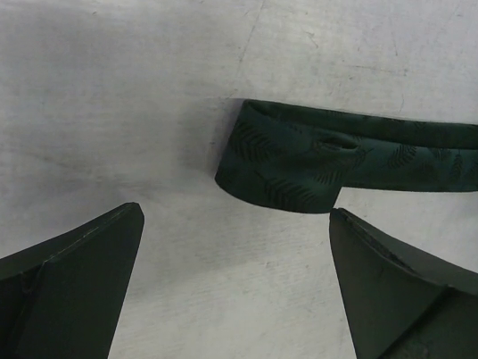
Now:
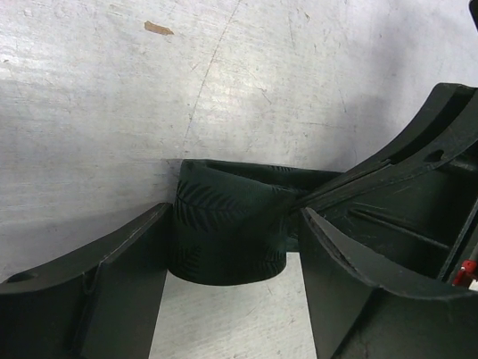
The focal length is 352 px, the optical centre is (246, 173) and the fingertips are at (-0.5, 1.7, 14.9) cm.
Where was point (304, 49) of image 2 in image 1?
out of view
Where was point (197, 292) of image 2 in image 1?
[240, 208]
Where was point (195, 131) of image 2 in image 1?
[244, 72]
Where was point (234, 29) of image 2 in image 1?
out of view
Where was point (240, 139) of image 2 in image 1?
[285, 80]
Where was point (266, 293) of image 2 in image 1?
[299, 216]
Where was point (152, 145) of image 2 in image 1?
[207, 83]
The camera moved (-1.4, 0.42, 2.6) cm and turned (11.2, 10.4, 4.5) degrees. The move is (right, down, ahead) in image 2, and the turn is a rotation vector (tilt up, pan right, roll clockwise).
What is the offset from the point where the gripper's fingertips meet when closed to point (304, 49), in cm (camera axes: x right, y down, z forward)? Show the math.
Same point in image 1: out of view, so can't triangulate
Estimated depth ≈ 19.4 cm
Right of the camera = (x - centre x) · depth / focal length = (304 - 246) · 19.4 / 352 = 3.2 cm
Down from the camera = (y - centre y) · depth / focal length = (49 - 173) · 19.4 / 352 = -6.8 cm
From the fingertips = (right, down, depth) - fingertips = (3.2, -6.8, 19.4) - (-0.5, 1.7, 14.9) = (3.7, -8.5, 4.5) cm
Would the fingertips close on that exact spot? no
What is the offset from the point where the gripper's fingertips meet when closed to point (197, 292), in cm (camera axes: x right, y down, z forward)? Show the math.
Same point in image 1: (240, 208)
Lens distortion: small
Without the rotation = (240, 208) rotated by (-11.2, -10.4, -4.5) degrees = (179, 284)
Parallax in x = 179 - 197 = -18 px
Pixels from centre = 179 - 246 = -67 px
Depth = (focal length · move right - pixels from centre · move ahead) / parallax = (352 · (-1.4) - (-67) · 2.6) / (-18) = (-492.8 - (-174.2)) / (-18) = -318.6 / (-18) = 17.7 cm
Right of the camera = (x - centre x) · depth / focal length = (197 - 246) · 17.7 / 352 = -2.5 cm
Down from the camera = (y - centre y) · depth / focal length = (292 - 173) · 17.7 / 352 = 6.0 cm
From the fingertips = (right, down, depth) - fingertips = (-2.5, 6.0, 17.7) - (-0.5, 1.7, 14.9) = (-2.0, 4.3, 2.8) cm
Would the fingertips close on that exact spot? no
